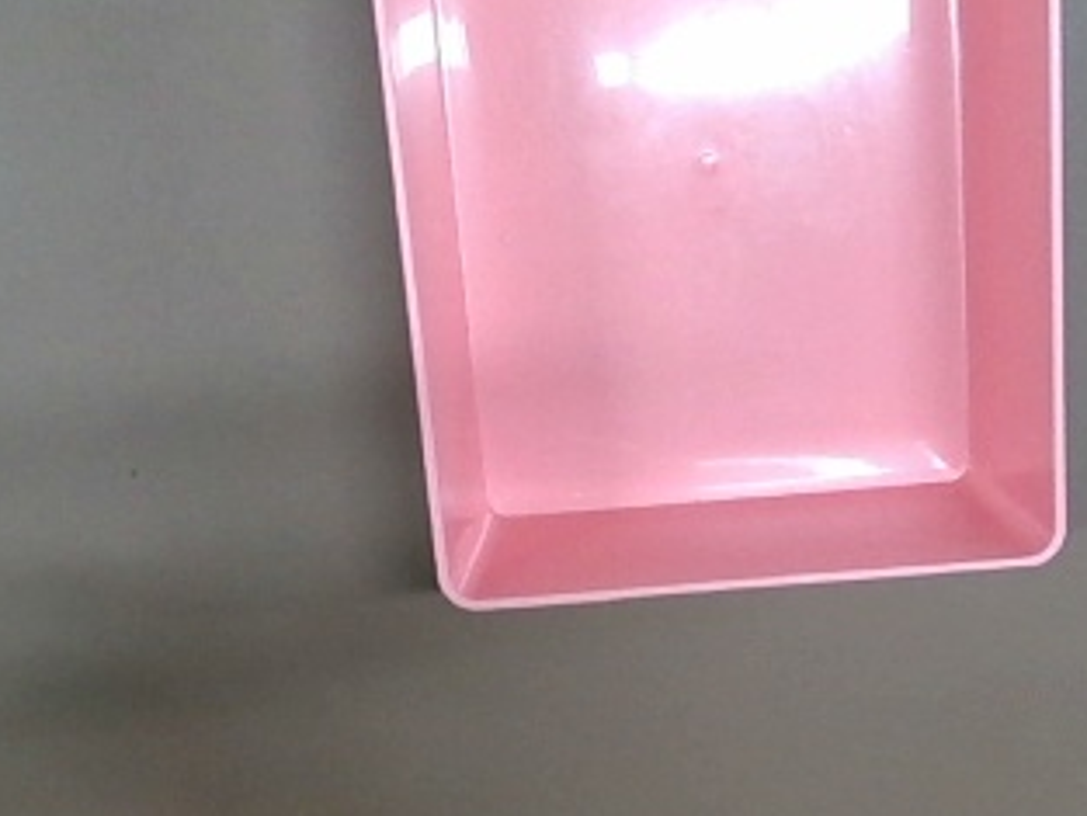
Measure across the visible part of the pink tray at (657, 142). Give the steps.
Actual size ≈ 24.3 cm
Edges: (398, 168), (1058, 102)
Apparent size = √((1058 - 398)² + (168 - 102)²) = 663 px
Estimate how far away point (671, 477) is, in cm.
60.4
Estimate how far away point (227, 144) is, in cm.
57.7
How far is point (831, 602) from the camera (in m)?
0.617
